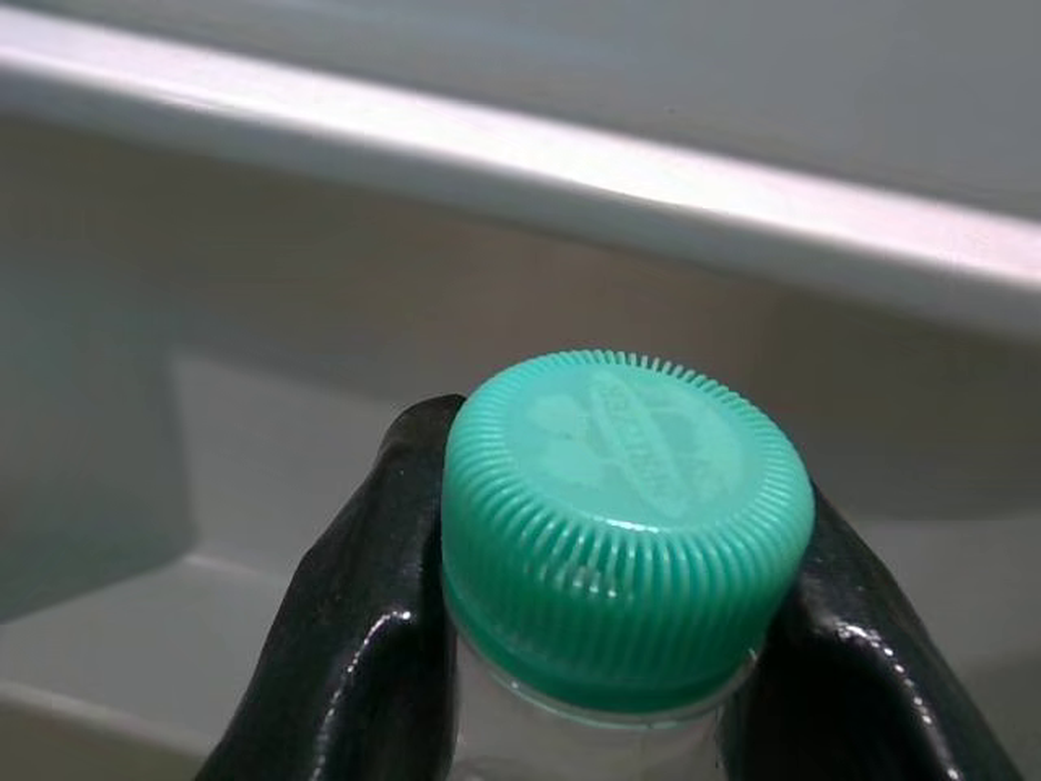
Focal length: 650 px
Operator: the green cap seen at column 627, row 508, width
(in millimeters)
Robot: 33 mm.
